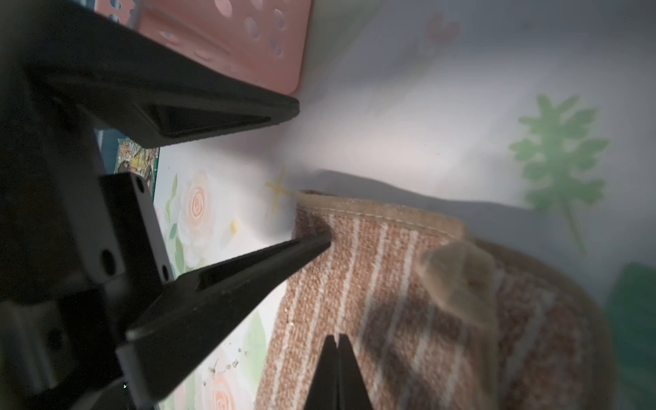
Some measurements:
[INFO] distance from camera to the dishcloth at column 390, row 277: 0.10 meters
[INFO] Up or down in image to aim the jaws at the dishcloth at column 390, row 277: up
